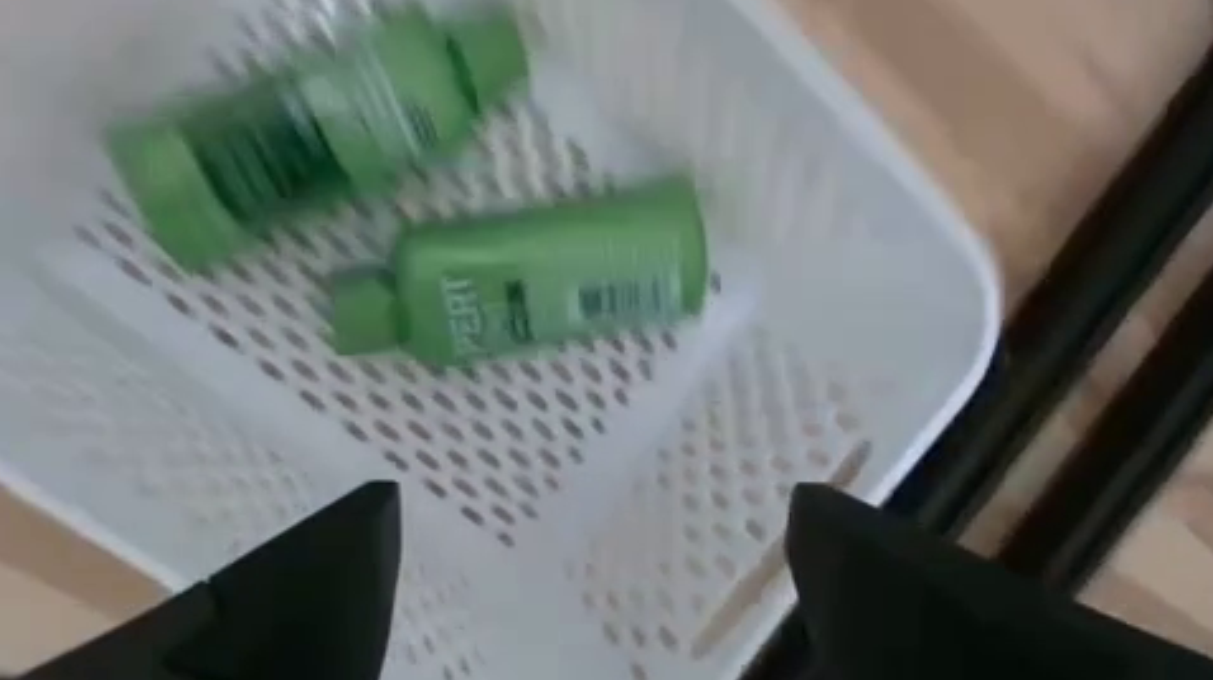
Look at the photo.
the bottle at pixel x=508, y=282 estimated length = 9.7 centimetres
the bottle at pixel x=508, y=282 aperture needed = 3.4 centimetres
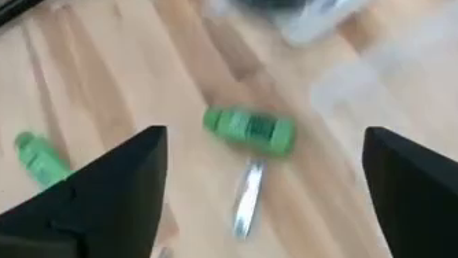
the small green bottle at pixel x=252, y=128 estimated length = 10.2 centimetres
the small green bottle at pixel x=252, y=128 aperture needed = 3.5 centimetres
